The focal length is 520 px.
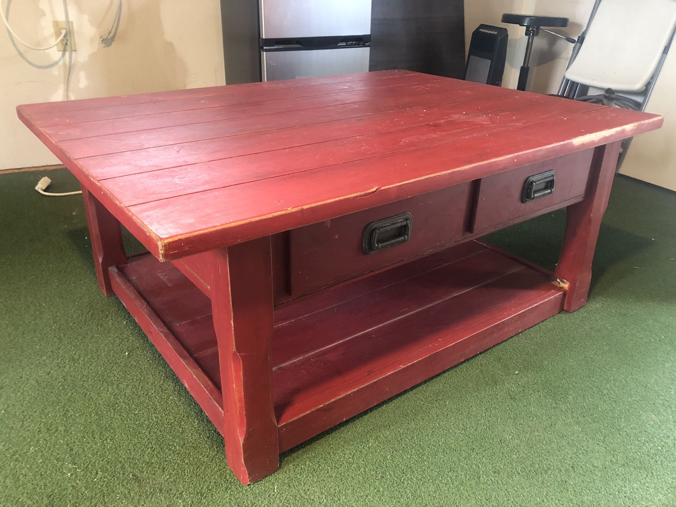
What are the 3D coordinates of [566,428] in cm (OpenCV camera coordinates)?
(50, 38, 113)

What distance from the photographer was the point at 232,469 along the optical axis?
1002mm

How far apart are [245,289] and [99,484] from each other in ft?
1.63

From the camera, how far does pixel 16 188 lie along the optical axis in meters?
2.30

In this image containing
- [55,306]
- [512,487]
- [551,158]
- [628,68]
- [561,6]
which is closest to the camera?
[512,487]

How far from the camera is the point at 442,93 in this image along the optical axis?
1.53 meters

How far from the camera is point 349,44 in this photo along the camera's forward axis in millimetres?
2639

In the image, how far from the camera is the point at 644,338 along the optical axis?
4.73 feet

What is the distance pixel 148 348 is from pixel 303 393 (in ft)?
1.63

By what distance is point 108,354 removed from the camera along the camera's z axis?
1.31m

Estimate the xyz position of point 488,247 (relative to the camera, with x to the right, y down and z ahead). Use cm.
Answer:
(50, -2, 174)

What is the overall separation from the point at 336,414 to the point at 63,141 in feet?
2.55

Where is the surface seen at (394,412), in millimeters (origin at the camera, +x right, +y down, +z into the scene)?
(127, 354, 1160)

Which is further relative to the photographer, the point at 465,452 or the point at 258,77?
the point at 258,77

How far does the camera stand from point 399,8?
9.95 ft

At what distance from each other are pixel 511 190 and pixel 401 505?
27.4 inches

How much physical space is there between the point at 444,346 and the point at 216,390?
1.74ft

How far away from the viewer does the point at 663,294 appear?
1.66 m

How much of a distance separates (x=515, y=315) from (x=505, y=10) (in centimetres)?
278

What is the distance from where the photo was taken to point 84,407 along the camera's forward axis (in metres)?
1.14

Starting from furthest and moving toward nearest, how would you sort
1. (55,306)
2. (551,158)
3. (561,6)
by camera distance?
1. (561,6)
2. (55,306)
3. (551,158)

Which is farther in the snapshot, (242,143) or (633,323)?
(633,323)

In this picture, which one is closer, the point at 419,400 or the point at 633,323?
the point at 419,400
